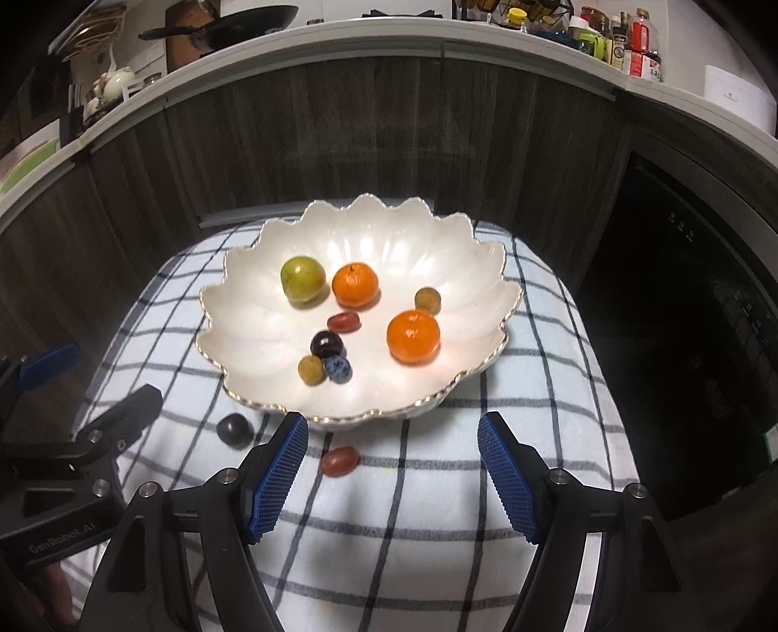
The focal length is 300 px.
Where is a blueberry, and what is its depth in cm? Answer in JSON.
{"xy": [336, 365], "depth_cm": 24.3}
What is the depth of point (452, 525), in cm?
17.3
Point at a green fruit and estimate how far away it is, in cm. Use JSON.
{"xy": [304, 277], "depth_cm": 28.1}
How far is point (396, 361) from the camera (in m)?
0.261
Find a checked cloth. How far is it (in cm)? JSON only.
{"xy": [409, 543], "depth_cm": 16.7}
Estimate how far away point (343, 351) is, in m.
0.257
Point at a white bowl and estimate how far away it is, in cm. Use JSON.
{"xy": [257, 339], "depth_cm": 27.0}
